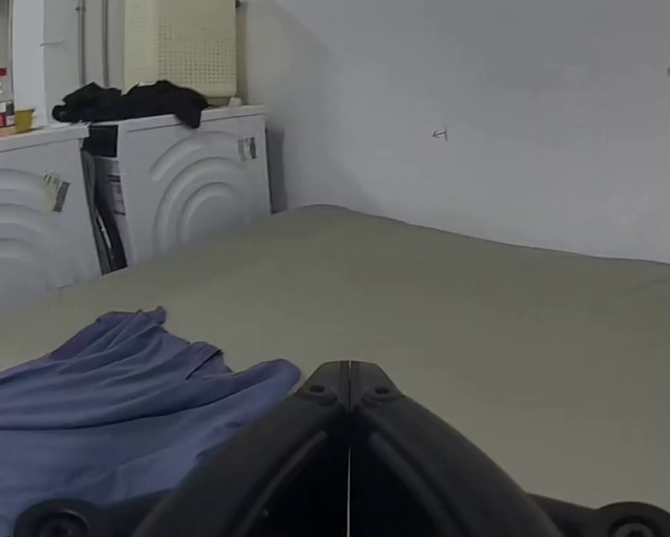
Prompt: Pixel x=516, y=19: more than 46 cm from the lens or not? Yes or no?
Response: Yes.

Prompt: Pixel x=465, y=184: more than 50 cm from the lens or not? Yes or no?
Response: Yes.

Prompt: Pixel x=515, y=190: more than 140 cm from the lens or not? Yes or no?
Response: No.

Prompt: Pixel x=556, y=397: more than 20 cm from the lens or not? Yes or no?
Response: Yes.

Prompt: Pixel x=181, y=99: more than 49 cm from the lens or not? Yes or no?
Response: Yes.

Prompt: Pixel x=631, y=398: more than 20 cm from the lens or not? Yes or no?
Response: Yes.

